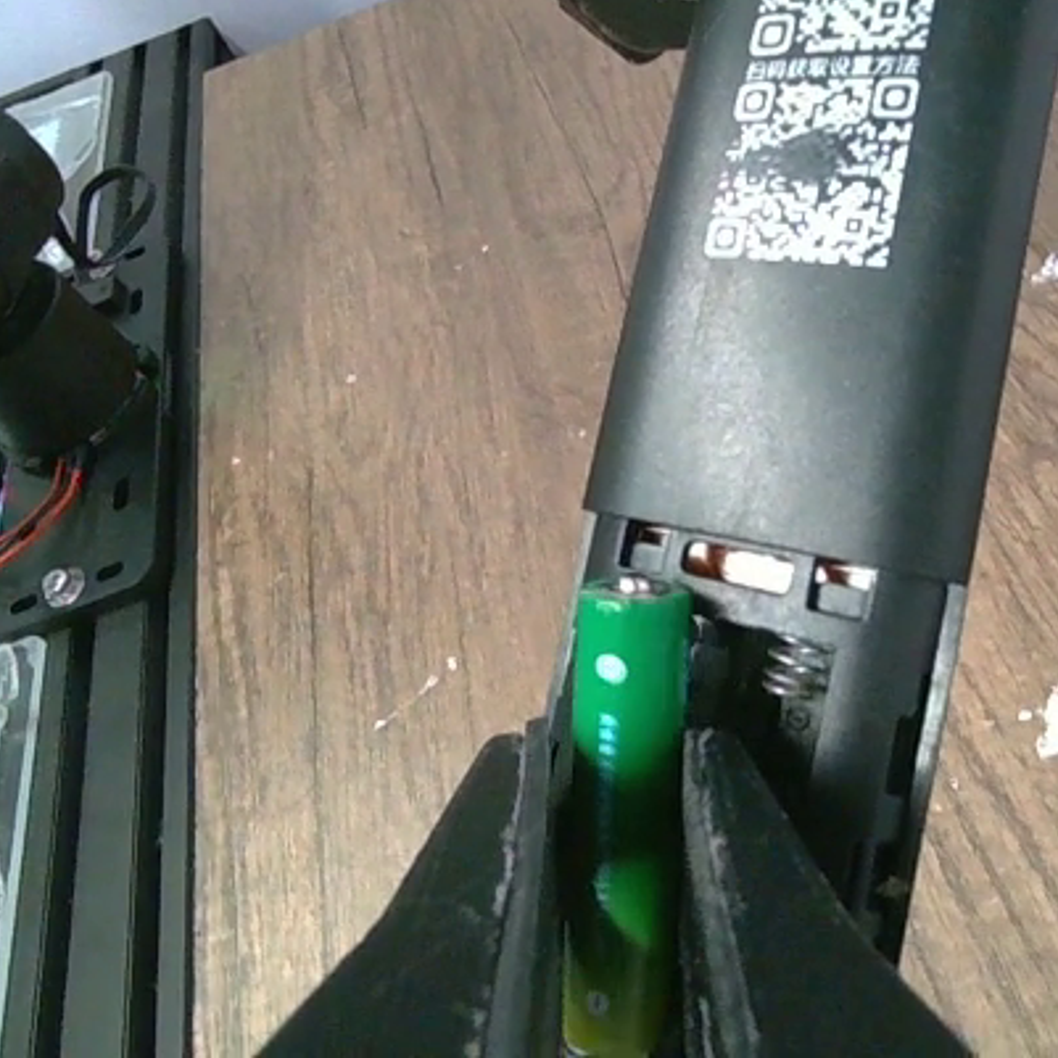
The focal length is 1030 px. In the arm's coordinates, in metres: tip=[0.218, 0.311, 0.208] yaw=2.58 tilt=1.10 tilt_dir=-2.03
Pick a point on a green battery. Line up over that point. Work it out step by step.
Green battery: pixel (631, 621)
Spot straight below the gripper: (663, 796)
Error right in the image ≈ 0.001 m
Error up in the image ≈ 0.008 m
Image right, in the arm's axes = (cos(yaw), sin(yaw)) = (cos(2.58), sin(2.58)) = (-0.846, 0.533)
Image up, in the arm's axes = (-sin(yaw), cos(yaw)) = (-0.533, -0.846)
Move = error right × image right + error up × image up = 0.001 × (-0.846, 0.533) + 0.008 × (-0.533, -0.846) = (-0.005, -0.006) m
Goal = tip + move = (0.218, 0.311) + (-0.005, -0.006) = (0.213, 0.305) m
Length of the move = √((-0.005)² + (-0.006)²) = 0.008 m
Lined up before the move (within 0.02 m)? 0.008 < 0.02, so yes
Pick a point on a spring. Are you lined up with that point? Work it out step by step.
Spring: pixel (800, 663)
Spot straight below the gripper: (663, 796)
Error right in the image ≈ 0.014 m
Error up in the image ≈ 0.008 m
Image right, in the arm's axes = (cos(yaw), sin(yaw)) = (cos(2.58), sin(2.58)) = (-0.846, 0.533)
Image up, in the arm's axes = (-sin(yaw), cos(yaw)) = (-0.533, -0.846)
Move = error right × image right + error up × image up = 0.014 × (-0.846, 0.533) + 0.008 × (-0.533, -0.846) = (-0.016, 0.001) m
Goal = tip + move = (0.218, 0.311) + (-0.016, 0.001) = (0.202, 0.312) m
Length of the move = √((-0.016)² + 0.001²) = 0.016 m
Lined up (within 0.02 m)? 0.016 < 0.02, so yes
